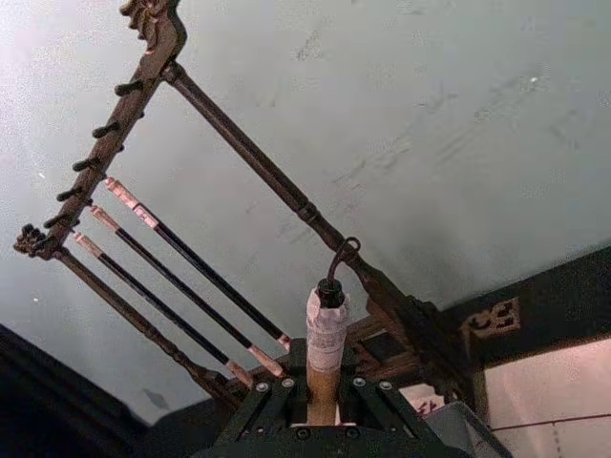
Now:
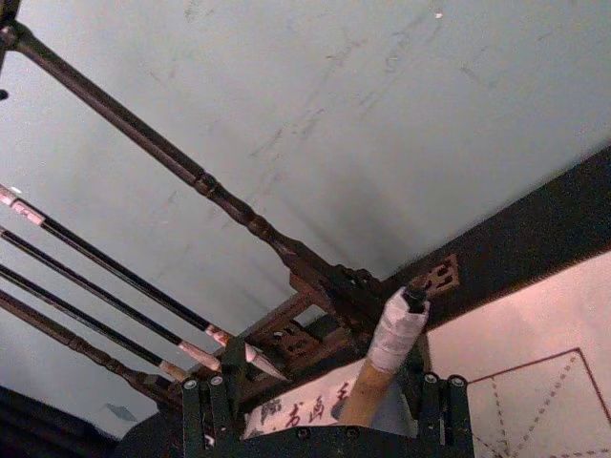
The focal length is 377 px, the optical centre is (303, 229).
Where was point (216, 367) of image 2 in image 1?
[278, 373]
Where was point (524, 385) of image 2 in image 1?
[589, 437]
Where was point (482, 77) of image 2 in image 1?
[568, 137]
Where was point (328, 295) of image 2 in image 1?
[401, 323]
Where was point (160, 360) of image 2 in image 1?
[227, 359]
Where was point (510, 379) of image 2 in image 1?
[573, 428]
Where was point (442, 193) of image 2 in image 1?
[511, 238]
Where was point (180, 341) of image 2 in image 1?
[251, 344]
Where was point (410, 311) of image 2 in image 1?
moved
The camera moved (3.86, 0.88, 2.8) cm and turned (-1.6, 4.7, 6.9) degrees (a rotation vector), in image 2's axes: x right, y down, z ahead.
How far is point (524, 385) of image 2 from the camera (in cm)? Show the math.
Match in image 1: (589, 437)
Lens distortion: small
Without the rotation = (589, 437) rotated by (1.6, -4.7, -6.9) degrees = (560, 381)
Shift in x = 560 - 524 = 36 px
Pixels from centre = 560 - 303 = 257 px
Depth = (focal length * move right - pixels from centre * move ahead) / shift = (377 * 3.86 - 257 * 2.8) / 36 = (1455.22 - 719.6) / 36 = 735.62 / 36 = 20.4 cm
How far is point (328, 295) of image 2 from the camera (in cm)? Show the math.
Match in image 1: (401, 323)
Lens distortion: small
Without the rotation = (401, 323) rotated by (1.6, -4.7, -6.9) degrees = (378, 300)
Shift in x = 378 - 328 = 50 px
Pixels from centre = 378 - 303 = 75 px
Depth = (focal length * move right - pixels from centre * move ahead) / shift = (377 * 3.86 - 75 * 2.8) / 50 = (1455.22 - 210) / 50 = 1245.22 / 50 = 24.9 cm
